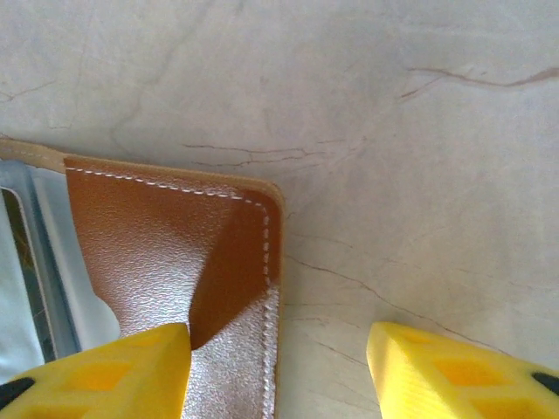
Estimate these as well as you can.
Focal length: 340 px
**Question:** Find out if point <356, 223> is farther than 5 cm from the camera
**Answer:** Yes.

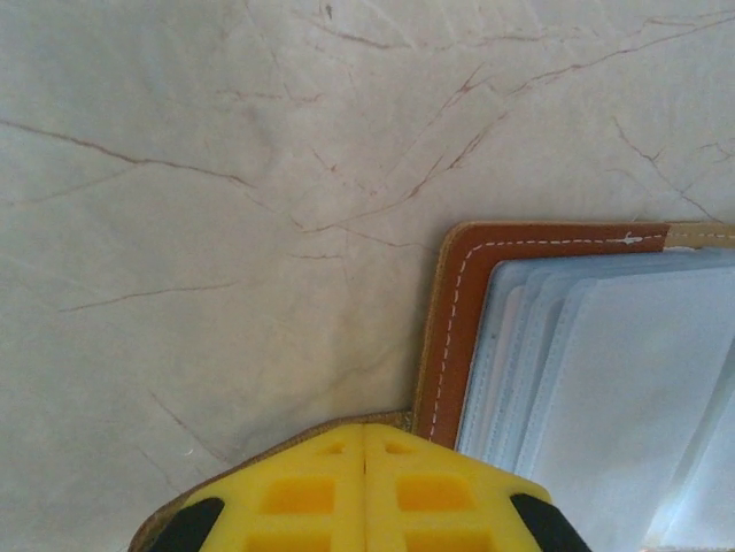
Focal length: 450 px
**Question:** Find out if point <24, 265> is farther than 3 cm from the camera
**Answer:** Yes.

